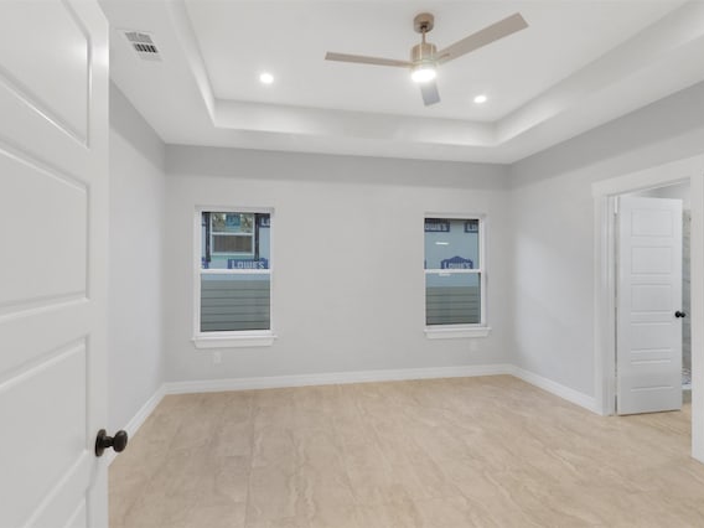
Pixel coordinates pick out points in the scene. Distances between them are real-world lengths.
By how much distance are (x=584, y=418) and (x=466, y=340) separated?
5.07 feet

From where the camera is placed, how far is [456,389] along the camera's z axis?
4.26 m

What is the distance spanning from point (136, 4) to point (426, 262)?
381 centimetres

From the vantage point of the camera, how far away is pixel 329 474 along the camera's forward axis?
2.50 metres

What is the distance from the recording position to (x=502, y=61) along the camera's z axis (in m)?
2.99

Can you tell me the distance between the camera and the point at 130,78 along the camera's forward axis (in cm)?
266

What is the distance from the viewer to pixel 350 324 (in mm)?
4473

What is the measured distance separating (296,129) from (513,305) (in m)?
3.39

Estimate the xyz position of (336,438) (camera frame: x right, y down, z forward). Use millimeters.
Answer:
(-126, 1400, 3031)

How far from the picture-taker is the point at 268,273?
172 inches

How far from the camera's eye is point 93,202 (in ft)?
3.27

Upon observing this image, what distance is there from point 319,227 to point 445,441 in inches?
101

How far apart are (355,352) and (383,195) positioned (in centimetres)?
192

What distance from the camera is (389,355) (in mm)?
4570

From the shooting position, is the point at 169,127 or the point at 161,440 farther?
the point at 169,127

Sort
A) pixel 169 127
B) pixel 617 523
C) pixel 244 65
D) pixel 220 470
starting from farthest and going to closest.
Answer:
pixel 169 127 → pixel 244 65 → pixel 220 470 → pixel 617 523

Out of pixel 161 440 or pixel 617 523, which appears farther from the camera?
pixel 161 440

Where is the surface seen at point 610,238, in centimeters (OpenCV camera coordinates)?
(242, -24, 360)

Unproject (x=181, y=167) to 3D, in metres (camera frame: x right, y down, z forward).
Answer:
(-1.87, -1.05, 4.09)

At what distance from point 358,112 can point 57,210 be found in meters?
3.46

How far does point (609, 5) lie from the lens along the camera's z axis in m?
2.38

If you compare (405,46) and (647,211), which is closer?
(405,46)

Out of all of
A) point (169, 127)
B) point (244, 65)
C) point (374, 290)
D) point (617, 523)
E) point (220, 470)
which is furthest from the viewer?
point (374, 290)
